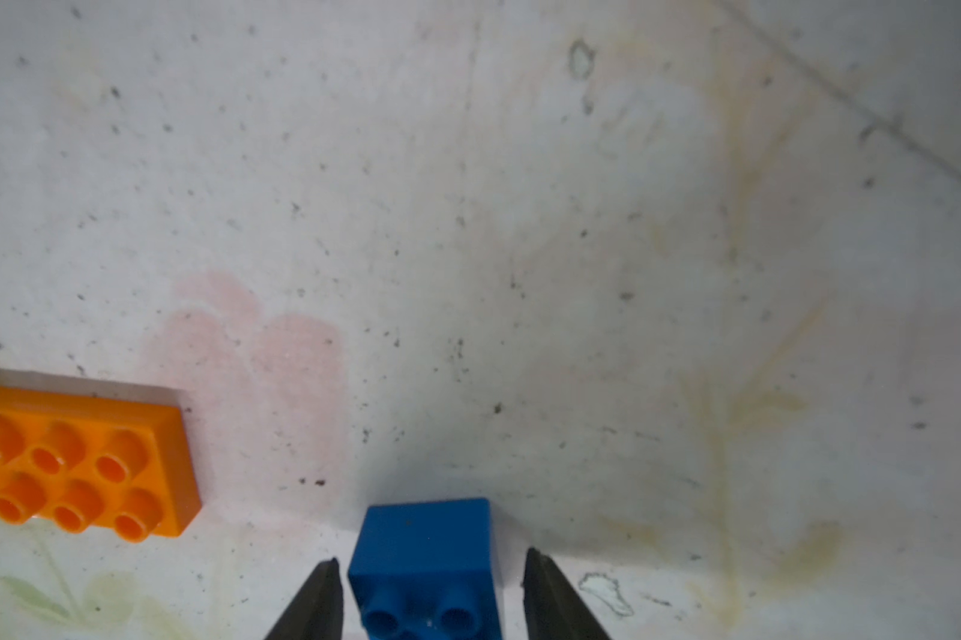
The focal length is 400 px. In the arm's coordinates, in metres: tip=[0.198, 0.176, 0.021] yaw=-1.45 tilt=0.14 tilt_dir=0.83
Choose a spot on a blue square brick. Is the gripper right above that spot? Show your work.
Blue square brick: pixel (427, 586)
Where the gripper would land: (432, 582)
Offset right in the image ≈ 0.000 m
Offset up in the image ≈ 0.009 m
Image right, in the arm's axes = (cos(yaw), sin(yaw)) = (cos(-1.45), sin(-1.45)) = (0.121, -0.993)
Image up, in the arm's axes = (-sin(yaw), cos(yaw)) = (0.993, 0.121)
Move = offset right × image right + offset up × image up = 0.000 × (0.121, -0.993) + 0.009 × (0.993, 0.121) = (0.009, 0.001) m
New position = tip + move = (0.198, 0.176) + (0.009, 0.001) = (0.207, 0.177) m
Distance to move = √(0.009² + 0.001²) = 0.009 m
Lined up (within 0.02 m)? 0.009 < 0.02, so yes
